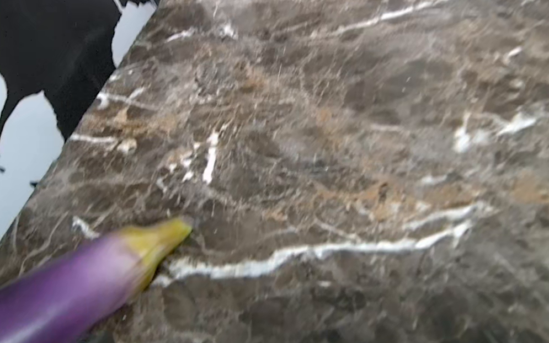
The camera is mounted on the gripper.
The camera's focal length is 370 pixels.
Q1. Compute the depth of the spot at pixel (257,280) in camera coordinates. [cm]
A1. 18 centimeters.

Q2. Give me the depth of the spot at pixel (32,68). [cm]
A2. 32 centimeters.

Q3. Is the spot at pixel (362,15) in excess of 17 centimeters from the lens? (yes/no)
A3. Yes.

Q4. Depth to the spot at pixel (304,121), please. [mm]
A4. 233 millimeters.

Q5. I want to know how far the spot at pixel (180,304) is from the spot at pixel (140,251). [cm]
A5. 3 centimeters.

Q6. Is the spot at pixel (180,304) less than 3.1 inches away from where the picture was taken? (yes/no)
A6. No.

